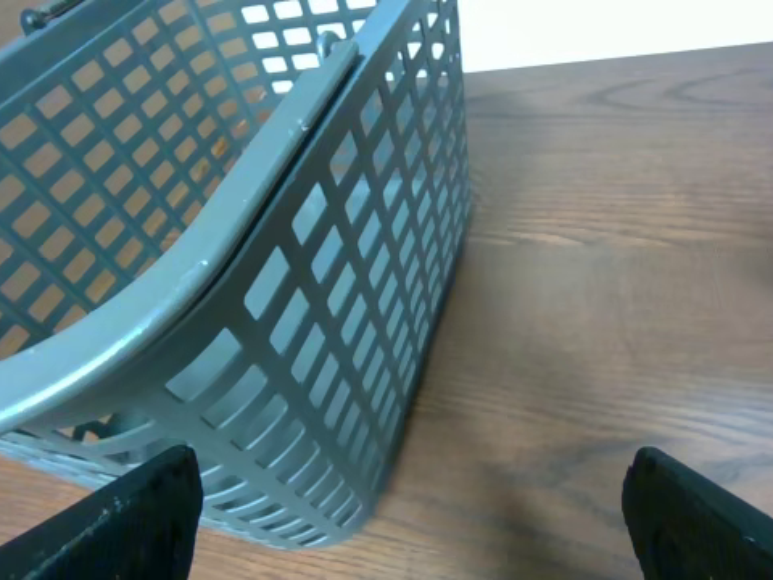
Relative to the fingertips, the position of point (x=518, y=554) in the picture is lower.
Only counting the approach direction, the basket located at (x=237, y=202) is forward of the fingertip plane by 2.7 in.
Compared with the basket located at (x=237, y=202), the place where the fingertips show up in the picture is lower.
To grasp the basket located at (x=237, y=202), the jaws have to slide left.
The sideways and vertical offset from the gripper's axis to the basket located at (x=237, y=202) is 1.8 in to the left and 1.2 in up.
